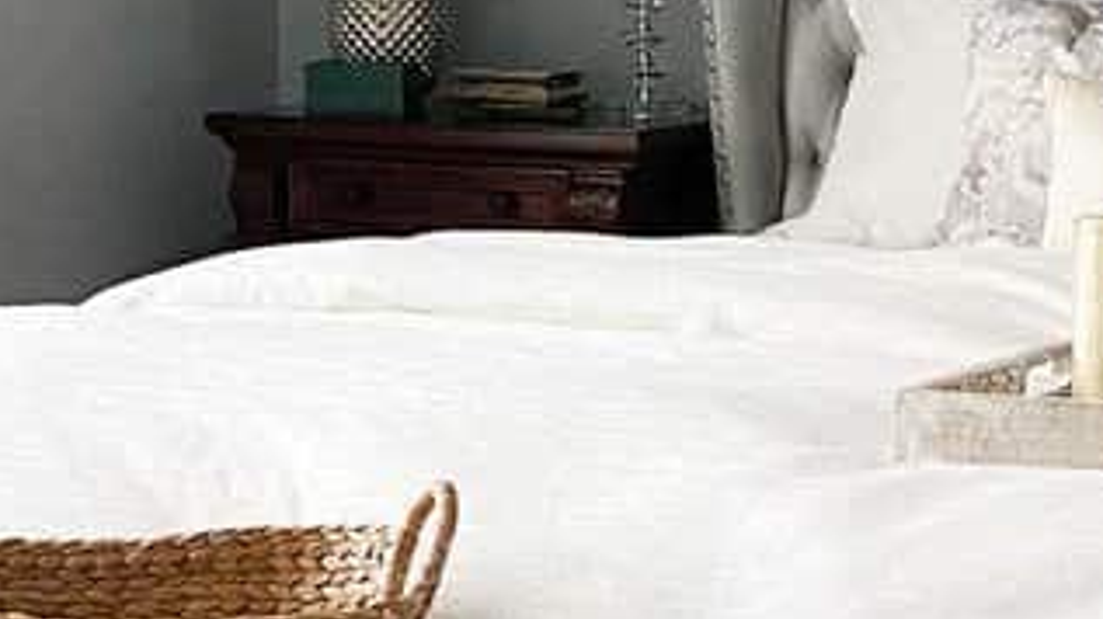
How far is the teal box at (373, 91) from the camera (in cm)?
534.4
